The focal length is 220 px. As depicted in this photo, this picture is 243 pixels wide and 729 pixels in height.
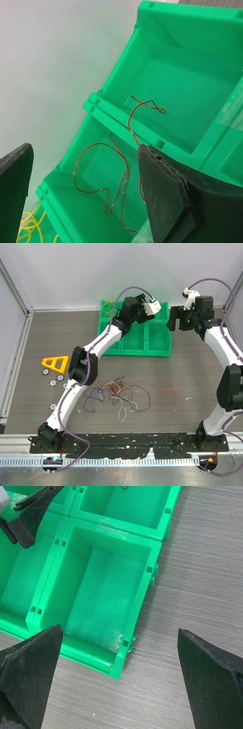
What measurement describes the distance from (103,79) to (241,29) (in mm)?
184

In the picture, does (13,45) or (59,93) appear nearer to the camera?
(13,45)

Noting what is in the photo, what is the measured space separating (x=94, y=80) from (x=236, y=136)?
0.206 m

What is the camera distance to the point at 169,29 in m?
0.244

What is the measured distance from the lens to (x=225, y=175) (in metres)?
0.150

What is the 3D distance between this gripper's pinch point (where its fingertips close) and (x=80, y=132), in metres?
0.150

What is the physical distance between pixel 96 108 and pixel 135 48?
0.105 m

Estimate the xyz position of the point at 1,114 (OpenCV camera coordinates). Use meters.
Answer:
(-0.139, -0.009, 0.237)

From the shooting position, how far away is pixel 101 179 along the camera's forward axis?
0.303m

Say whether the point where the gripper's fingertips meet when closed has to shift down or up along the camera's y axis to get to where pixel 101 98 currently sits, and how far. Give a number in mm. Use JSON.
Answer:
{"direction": "up", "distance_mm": 44}

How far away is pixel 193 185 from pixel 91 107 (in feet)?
0.565

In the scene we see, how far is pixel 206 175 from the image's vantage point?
96mm

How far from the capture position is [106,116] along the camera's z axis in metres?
0.221

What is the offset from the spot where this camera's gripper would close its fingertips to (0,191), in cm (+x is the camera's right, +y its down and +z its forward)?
(-2.9, 1.2, -6.0)

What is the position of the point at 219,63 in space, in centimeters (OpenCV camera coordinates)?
(10.4, -6.2, 24.9)

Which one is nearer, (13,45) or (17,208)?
(17,208)

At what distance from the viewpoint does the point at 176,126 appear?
0.853ft

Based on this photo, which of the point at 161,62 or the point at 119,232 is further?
the point at 161,62

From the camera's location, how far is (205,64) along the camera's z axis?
25.8cm

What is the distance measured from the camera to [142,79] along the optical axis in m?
0.305

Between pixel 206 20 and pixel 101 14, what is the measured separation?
0.139 metres

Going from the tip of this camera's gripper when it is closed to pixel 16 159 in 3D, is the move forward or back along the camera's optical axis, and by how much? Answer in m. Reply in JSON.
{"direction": "back", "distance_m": 0.040}

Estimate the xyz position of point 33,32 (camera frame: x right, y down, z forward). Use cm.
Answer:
(-9.6, -9.7, 22.8)

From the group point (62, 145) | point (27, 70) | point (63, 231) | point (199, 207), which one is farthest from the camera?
point (62, 145)

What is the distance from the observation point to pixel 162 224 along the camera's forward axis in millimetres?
109

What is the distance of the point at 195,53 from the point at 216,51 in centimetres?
3.2

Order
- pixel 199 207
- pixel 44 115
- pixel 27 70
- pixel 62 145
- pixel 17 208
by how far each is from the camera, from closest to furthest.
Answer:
pixel 199 207, pixel 17 208, pixel 27 70, pixel 44 115, pixel 62 145
